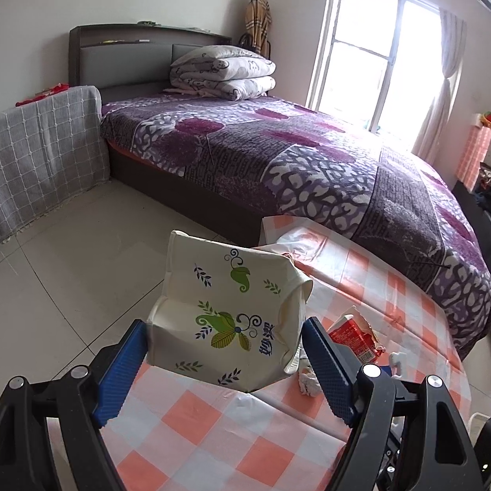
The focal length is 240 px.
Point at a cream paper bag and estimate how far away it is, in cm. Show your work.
Position in the image: (225, 322)
Endpoints: (213, 383), (244, 248)
Apparent size = sqrt((244 - 213)**2 + (383 - 248)**2) = 139 px
Real size ~ 7.1 cm
Distance from the camera = focal length * real size / apparent size = 240 * 7.1 / 139 = 12.3 cm
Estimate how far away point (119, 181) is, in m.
1.113
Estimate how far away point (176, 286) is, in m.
0.130
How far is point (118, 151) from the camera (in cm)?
92.3
